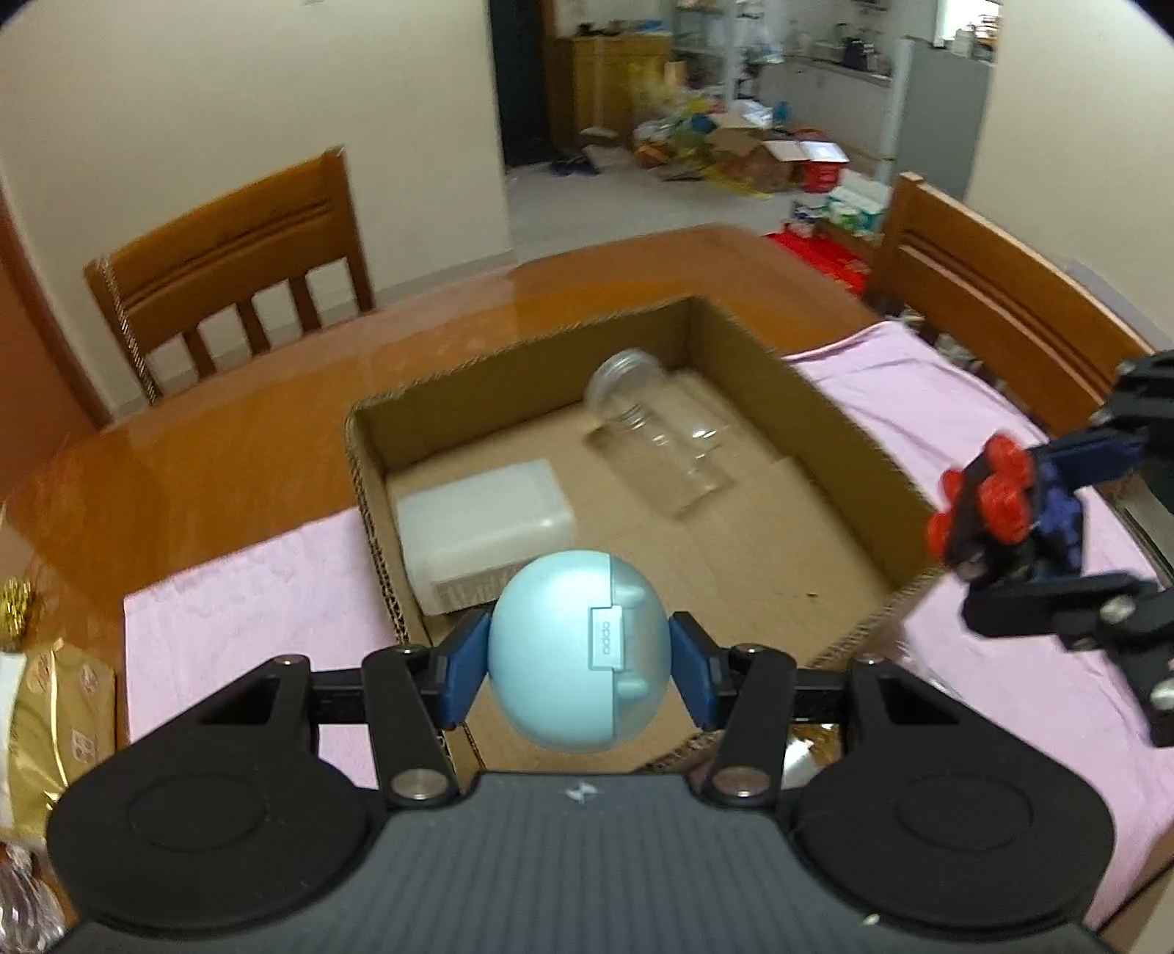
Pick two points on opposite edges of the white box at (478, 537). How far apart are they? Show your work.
Real span ≈ 8.2 cm
Opposite edges: (403, 560), (573, 510)
Span in the image = √((573 − 403)² + (560 − 510)²) = 177 px
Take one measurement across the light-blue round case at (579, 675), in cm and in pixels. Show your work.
Real span ≈ 5.4 cm
Opposite edges: (579, 550), (579, 754)
Span in the image = 754 − 550 = 204 px
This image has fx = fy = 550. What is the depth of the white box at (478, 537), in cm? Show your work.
Depth = focal length × real span ÷ span in the image = 550 × 8.2 ÷ 177 = 25.5 cm
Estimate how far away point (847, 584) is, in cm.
27.4
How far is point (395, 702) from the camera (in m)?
0.080
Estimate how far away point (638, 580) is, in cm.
14.3
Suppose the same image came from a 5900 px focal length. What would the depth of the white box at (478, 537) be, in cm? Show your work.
Depth = focal length × real span ÷ span in the image = 5900 × 8.2 ÷ 177 = 273.3 cm
